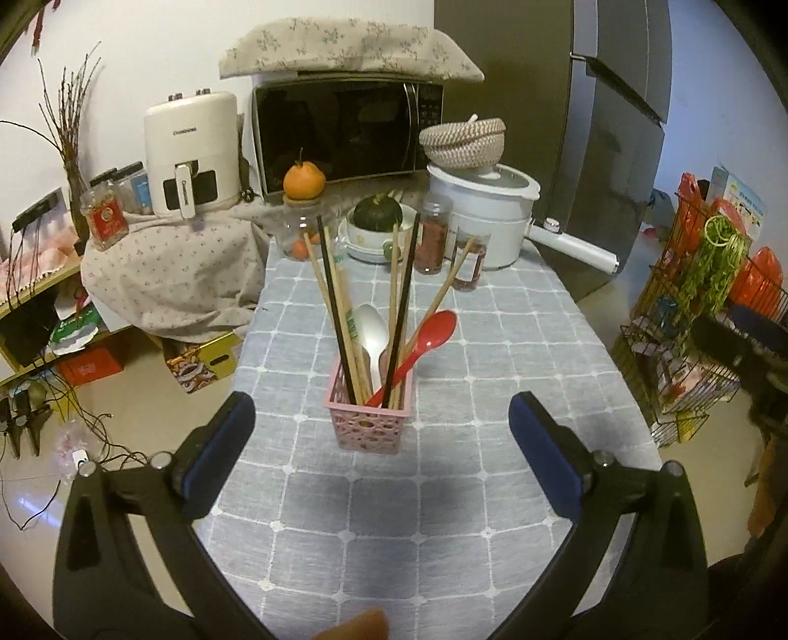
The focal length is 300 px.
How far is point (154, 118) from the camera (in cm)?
40.4
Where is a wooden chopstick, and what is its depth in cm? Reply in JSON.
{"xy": [340, 325], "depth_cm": 28.8}
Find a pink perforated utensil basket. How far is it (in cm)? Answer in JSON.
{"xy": [370, 430], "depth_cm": 27.7}
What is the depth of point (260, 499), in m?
0.258
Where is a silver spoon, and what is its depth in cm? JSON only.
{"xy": [373, 332], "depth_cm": 29.3}
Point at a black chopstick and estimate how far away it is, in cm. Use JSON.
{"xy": [400, 325], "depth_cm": 27.9}
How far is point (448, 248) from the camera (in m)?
0.575
